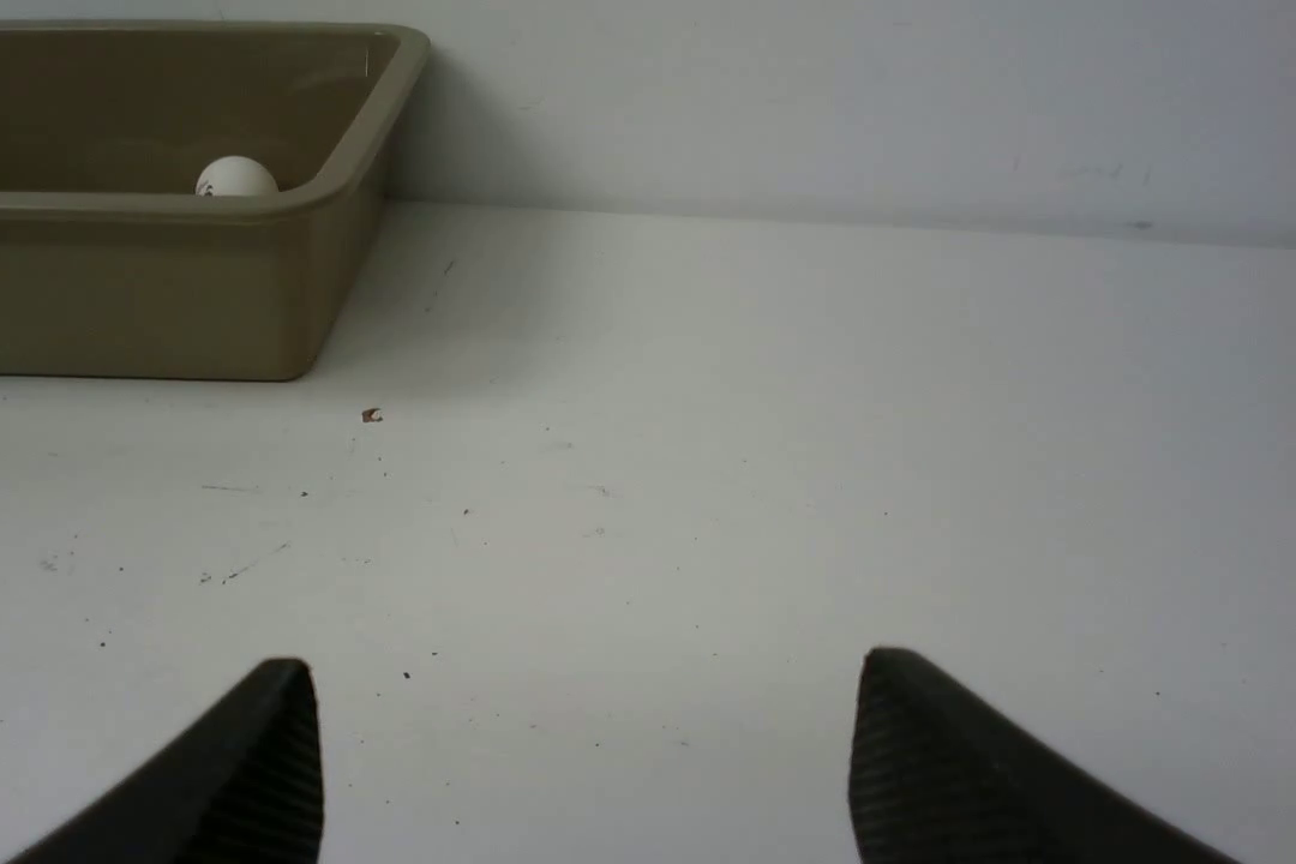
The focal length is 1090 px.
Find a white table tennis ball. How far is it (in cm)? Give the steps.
Pixel: (237, 175)
Edges: (199, 176), (271, 174)
Size in the image = sqrt((271 - 199)**2 + (176 - 174)**2) = 72 px
Actual size ~ 3.4 cm
Distance from the camera = focal length * actual size / size in the image = 1090 * 3.4 / 72 = 51.5 cm
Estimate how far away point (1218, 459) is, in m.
0.39
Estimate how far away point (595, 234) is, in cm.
56.4
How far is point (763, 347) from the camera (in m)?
0.47
